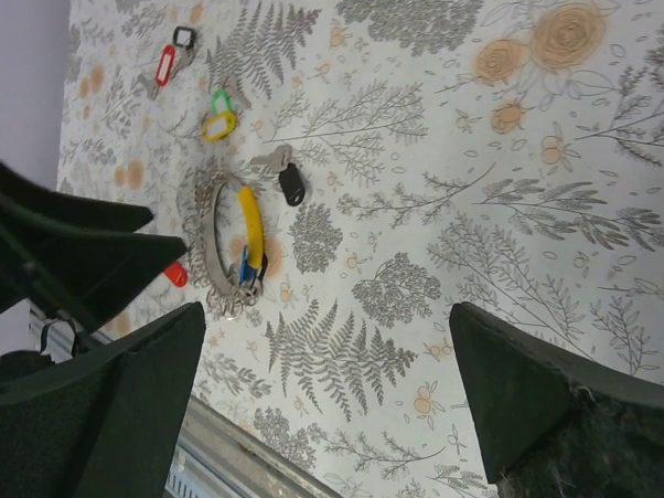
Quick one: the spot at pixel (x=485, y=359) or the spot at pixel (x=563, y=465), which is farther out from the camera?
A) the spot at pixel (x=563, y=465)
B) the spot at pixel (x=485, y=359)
B)
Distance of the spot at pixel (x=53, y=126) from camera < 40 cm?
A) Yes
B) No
B)
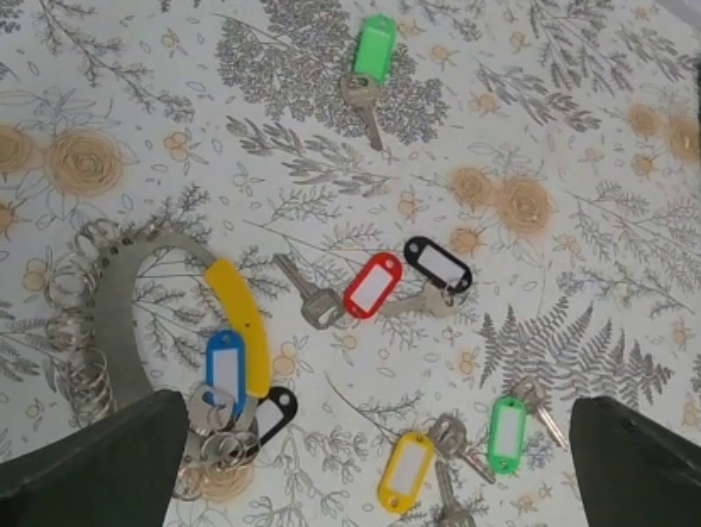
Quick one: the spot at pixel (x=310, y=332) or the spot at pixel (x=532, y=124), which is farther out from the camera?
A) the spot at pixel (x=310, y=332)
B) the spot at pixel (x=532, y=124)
B)
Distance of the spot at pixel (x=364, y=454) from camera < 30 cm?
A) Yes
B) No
B)
